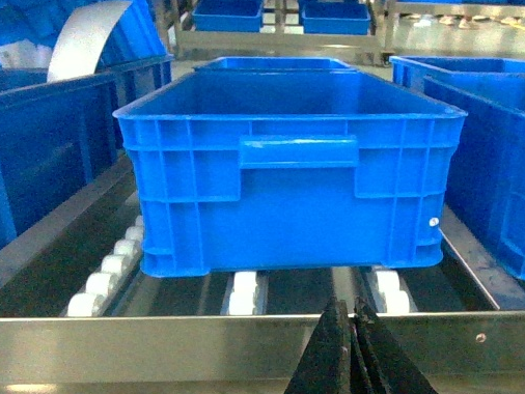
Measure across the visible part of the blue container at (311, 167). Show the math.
Physical size ≈ 29.0 cm
Opposite edges: (136, 175), (448, 162)
Apparent size = √((448 - 136)² + (175 - 162)²) = 312 px
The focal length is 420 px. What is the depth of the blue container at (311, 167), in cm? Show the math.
Distance = focal length × physical size / apparent size = 420 × 29.0 / 312 = 39.0 cm
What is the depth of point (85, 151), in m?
0.644
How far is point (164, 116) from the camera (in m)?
0.352
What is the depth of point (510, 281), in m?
0.382
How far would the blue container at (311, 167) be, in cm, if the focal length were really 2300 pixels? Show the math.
Distance = focal length × physical size / apparent size = 2300 × 29.0 / 312 = 213.8 cm
